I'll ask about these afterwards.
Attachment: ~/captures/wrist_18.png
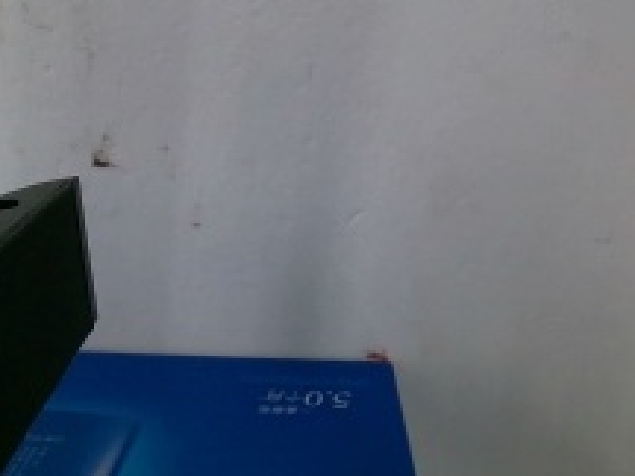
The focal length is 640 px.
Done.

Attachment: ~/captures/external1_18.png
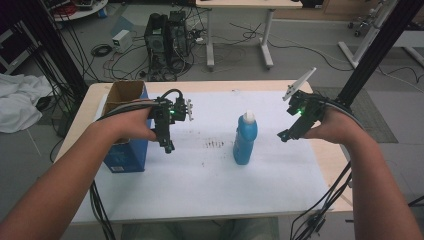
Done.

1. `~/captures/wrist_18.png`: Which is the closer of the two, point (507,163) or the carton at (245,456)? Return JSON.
{"answer": "carton at (245,456)"}
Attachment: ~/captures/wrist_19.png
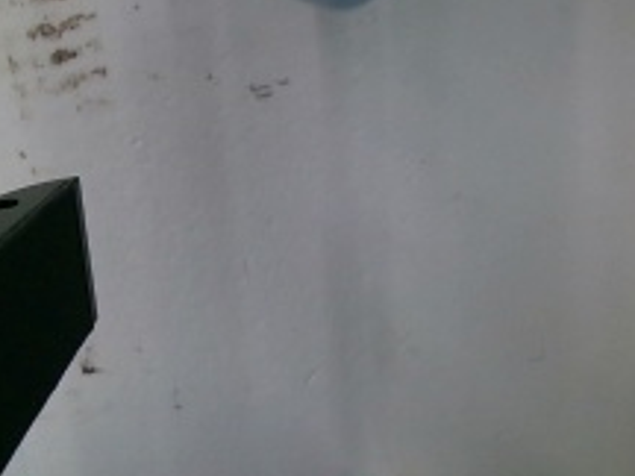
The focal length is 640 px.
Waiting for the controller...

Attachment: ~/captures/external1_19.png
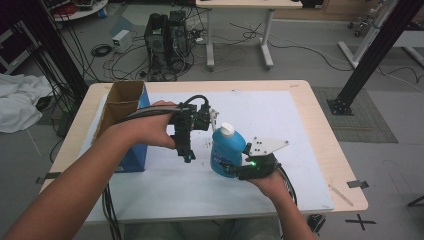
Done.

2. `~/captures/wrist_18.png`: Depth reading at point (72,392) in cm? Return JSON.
{"answer_cm": 24.1}
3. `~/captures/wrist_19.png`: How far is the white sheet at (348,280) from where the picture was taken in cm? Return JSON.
{"answer_cm": 27.7}
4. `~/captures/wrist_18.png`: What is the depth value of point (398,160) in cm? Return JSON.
{"answer_cm": 24.2}
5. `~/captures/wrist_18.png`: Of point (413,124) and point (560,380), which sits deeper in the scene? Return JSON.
{"answer": "point (560,380)"}
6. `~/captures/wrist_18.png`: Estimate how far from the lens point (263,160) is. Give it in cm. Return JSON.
{"answer_cm": 24.2}
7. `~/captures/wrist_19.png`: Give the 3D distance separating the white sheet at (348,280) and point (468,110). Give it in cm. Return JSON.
{"answer_cm": 8.8}
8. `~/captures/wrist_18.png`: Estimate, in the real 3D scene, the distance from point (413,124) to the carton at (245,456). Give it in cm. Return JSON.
{"answer_cm": 13.0}
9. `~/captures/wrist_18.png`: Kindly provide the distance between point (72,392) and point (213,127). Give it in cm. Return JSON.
{"answer_cm": 11.1}
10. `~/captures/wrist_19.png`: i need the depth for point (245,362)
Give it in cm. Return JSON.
{"answer_cm": 28.8}
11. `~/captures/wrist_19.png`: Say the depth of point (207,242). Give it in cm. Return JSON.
{"answer_cm": 27.3}
